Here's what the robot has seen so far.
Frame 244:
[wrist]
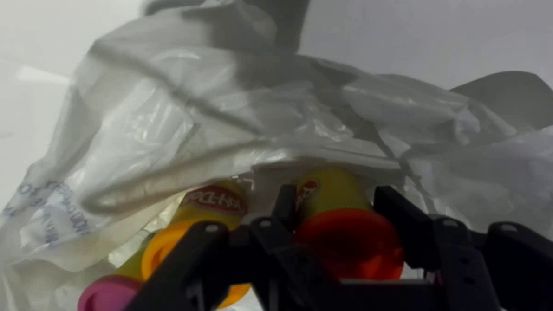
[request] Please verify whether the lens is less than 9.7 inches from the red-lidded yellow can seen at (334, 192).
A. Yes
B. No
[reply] A
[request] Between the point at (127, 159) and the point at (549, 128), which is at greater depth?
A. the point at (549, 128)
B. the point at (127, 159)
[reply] A
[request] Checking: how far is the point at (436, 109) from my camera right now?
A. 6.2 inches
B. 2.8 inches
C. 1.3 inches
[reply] A
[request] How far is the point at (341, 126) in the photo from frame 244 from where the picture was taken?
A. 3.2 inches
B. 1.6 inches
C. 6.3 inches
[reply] C
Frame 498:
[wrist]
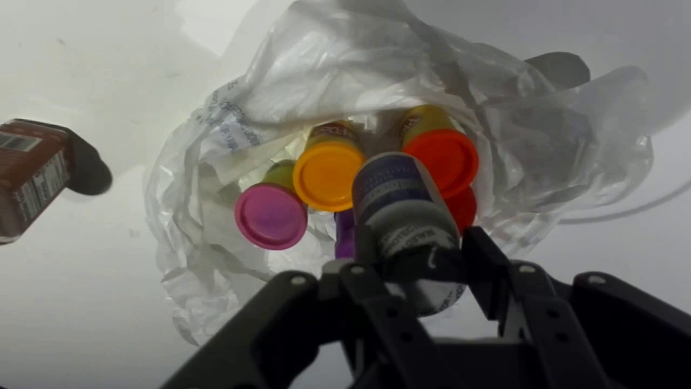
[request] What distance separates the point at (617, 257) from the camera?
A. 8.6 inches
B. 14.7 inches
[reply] B
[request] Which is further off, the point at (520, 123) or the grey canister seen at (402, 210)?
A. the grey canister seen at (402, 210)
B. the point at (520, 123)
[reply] B
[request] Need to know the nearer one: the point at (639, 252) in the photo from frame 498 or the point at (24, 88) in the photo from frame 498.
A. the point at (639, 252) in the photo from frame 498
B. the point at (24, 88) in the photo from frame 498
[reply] B
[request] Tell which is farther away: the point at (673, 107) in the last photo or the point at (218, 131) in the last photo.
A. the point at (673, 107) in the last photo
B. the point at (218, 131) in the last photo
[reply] A
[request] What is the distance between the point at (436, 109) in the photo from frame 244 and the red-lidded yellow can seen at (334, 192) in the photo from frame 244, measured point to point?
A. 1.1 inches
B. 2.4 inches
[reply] B
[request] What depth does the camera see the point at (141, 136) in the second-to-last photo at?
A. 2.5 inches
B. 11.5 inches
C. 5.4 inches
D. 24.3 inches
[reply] C
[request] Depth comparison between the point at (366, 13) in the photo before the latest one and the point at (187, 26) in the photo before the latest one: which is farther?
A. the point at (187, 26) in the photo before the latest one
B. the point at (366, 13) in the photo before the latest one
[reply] B
